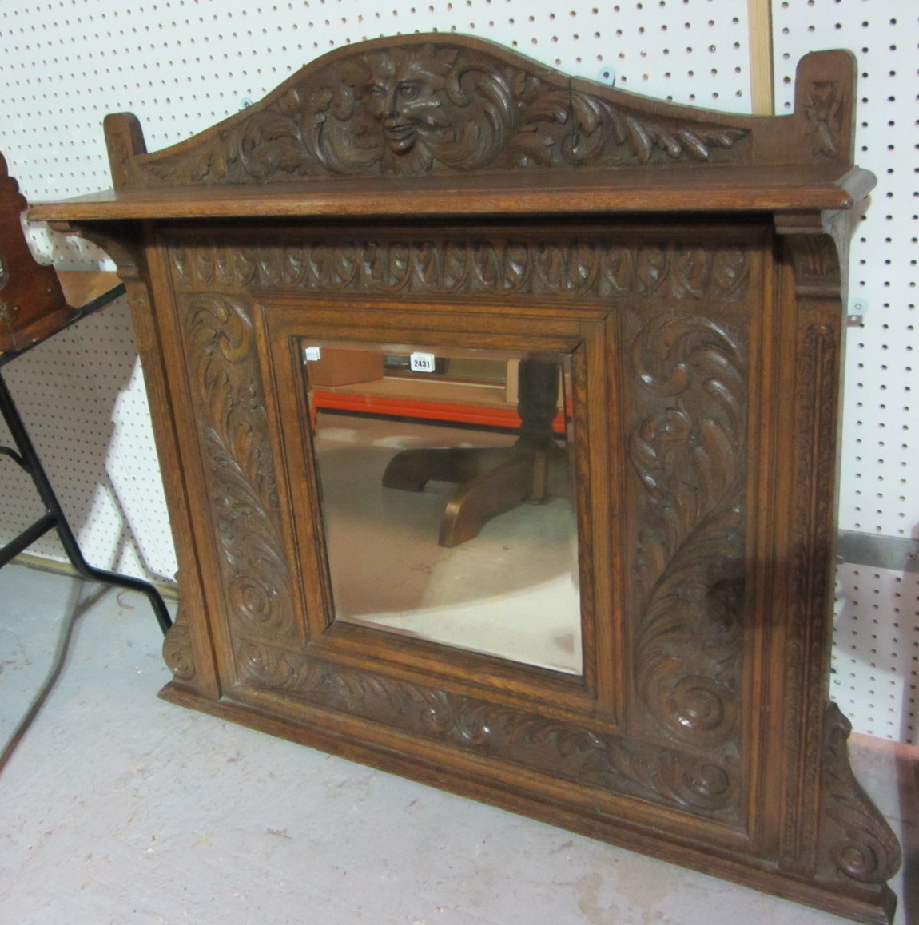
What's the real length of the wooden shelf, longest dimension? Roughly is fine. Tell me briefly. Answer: 1.1 m end to end.
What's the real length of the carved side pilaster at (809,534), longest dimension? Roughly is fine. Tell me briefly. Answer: 0.8 m end to end.
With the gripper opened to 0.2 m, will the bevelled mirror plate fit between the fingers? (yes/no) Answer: No.
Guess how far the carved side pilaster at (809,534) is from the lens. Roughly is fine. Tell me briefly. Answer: That's 1.8 m.
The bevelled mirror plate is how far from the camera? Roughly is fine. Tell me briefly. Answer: The bevelled mirror plate sits about 2.1 m away.
